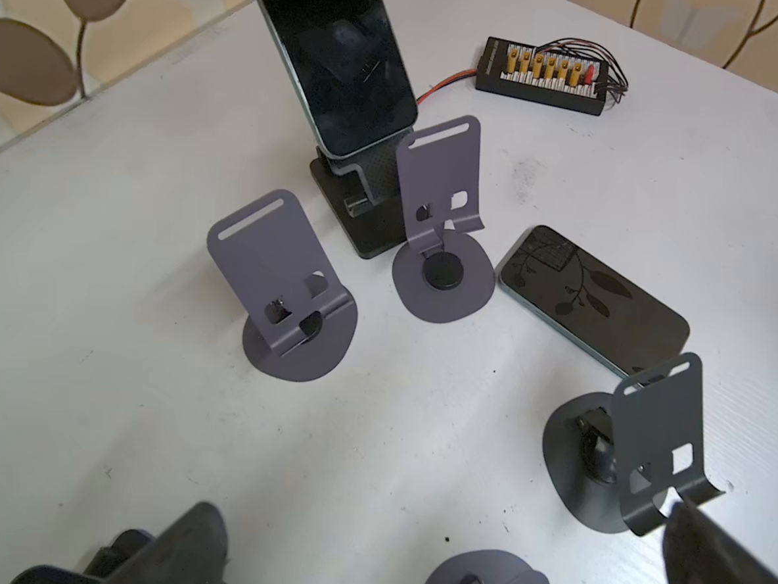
| side offset from the fingertips to the dark phone located at (352, 67) | 2 inches left |
| the dark phone located at (352, 67) along-axis offset from fingertips | 9 inches |
